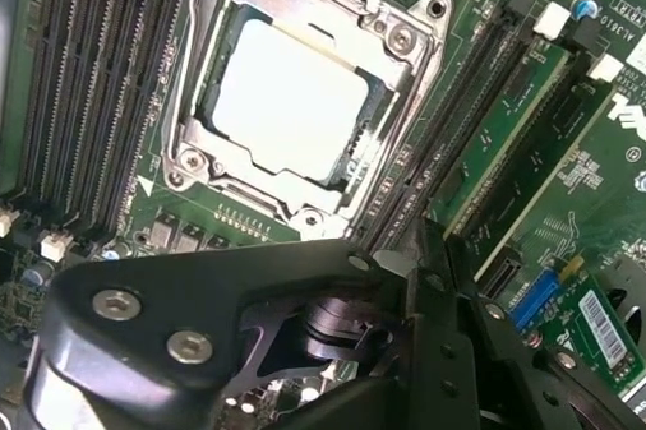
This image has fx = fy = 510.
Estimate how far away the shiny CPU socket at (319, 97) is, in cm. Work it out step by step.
Physical span ≈ 7.0 cm
Endpoints: (201, 60), (407, 126)
Apparent span = √((407 − 201)² + (126 − 60)²) = 216 px
Depth = focal length × physical span / apparent span = 510 × 7.0 / 216 = 16.5 cm
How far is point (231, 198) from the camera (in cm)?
18.9
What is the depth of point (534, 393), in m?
0.096
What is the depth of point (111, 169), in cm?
18.3
